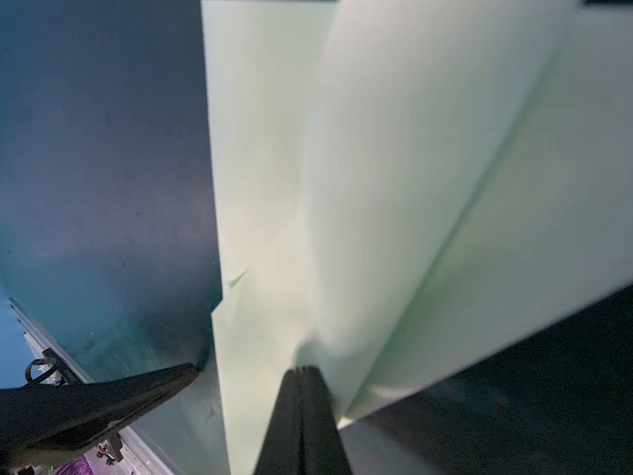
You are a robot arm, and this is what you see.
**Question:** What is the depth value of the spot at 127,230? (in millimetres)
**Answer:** 139

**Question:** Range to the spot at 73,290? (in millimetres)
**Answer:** 241

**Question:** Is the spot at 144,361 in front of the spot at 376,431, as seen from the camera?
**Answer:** No

